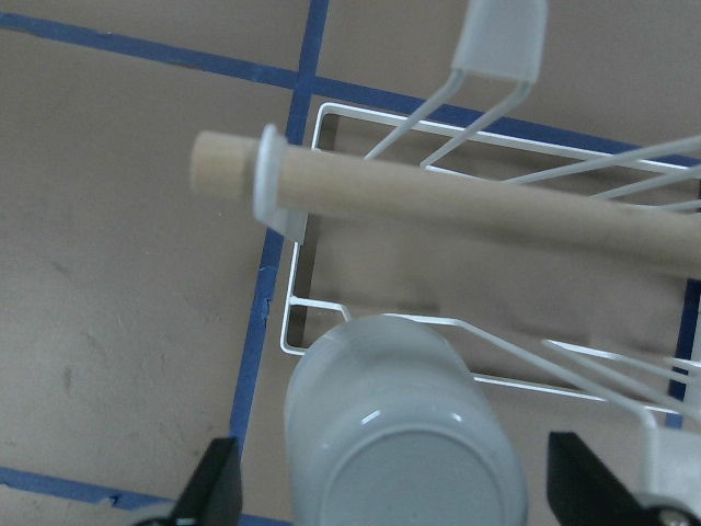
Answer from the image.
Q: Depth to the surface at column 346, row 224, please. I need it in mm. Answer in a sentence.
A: From the lens, the surface at column 346, row 224 is about 275 millimeters away.
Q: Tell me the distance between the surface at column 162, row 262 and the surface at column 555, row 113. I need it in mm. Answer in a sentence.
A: The surface at column 162, row 262 and the surface at column 555, row 113 sit about 229 millimeters from each other.
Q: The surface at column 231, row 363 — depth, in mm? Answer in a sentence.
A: The camera sees the surface at column 231, row 363 at a depth of 274 millimeters.
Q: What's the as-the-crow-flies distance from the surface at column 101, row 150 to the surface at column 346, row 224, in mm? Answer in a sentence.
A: The Euclidean distance from the surface at column 101, row 150 to the surface at column 346, row 224 measures 137 millimeters.
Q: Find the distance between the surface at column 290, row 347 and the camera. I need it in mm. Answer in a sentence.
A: The surface at column 290, row 347 lies at roughly 270 millimeters from the camera.
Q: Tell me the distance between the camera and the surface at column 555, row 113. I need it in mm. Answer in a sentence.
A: The surface at column 555, row 113 is at a depth of 281 millimeters.
